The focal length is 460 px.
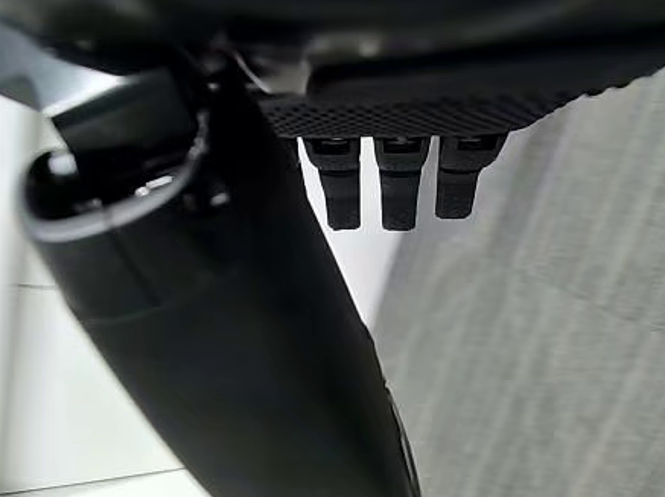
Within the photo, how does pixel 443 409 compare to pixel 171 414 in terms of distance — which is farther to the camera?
pixel 443 409

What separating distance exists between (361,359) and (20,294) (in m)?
0.841

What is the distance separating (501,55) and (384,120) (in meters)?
0.029

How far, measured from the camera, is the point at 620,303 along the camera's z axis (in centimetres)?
60.2

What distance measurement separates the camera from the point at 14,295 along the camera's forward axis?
0.742 m

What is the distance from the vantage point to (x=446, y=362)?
862mm

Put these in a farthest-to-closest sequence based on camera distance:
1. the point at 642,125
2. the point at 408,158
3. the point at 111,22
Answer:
the point at 642,125 → the point at 408,158 → the point at 111,22

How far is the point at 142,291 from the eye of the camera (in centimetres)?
4.8

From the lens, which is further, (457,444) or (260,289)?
(457,444)

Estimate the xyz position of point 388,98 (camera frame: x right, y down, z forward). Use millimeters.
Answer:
(7, -20, 61)

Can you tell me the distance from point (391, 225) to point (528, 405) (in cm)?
65.5

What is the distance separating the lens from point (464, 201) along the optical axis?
163 millimetres

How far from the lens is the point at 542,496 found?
659 mm

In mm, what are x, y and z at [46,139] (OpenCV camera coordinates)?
(-409, -156, 696)

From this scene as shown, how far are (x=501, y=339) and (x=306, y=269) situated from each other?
778mm

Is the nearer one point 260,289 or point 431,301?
point 260,289

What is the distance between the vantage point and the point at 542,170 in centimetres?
73.5

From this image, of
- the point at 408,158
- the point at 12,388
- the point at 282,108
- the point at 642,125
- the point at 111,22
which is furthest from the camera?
the point at 12,388

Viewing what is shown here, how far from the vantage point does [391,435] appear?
0.215 ft

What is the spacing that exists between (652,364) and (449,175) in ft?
1.903

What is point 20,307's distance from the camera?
2.466 ft

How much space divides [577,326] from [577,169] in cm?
23.9

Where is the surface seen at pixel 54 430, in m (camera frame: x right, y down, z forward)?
(-0.489, 0.323, 0.834)
